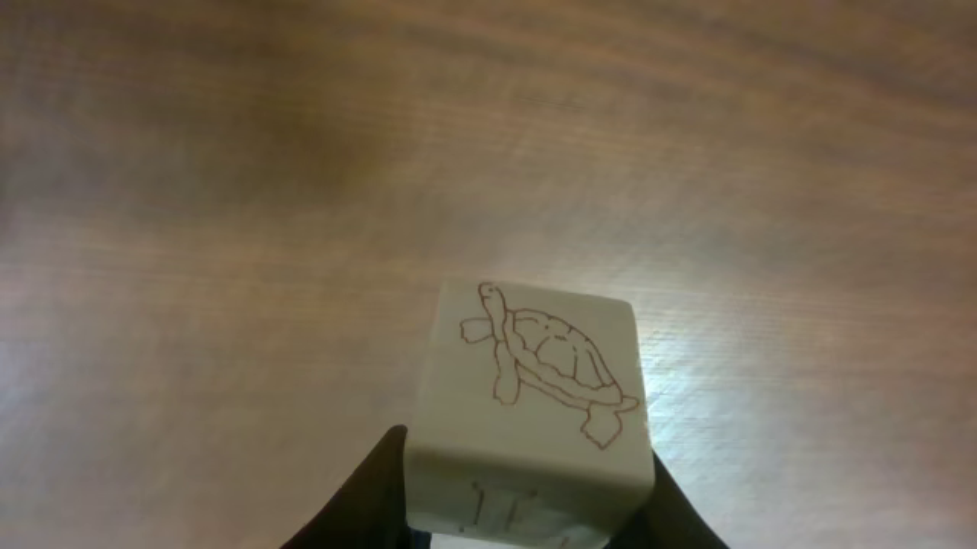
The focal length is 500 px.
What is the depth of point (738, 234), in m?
0.175
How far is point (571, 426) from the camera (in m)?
0.071
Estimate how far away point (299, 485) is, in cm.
16.3
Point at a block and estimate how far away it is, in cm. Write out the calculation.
Location: (530, 465)
Endpoints: (418, 400), (648, 434)
Apparent size = √((648 − 418)² + (434 − 400)²) = 232 px
True size ≈ 3.4 cm
Distance = focal length × true size / apparent size = 500 × 3.4 / 232 = 7.3 cm
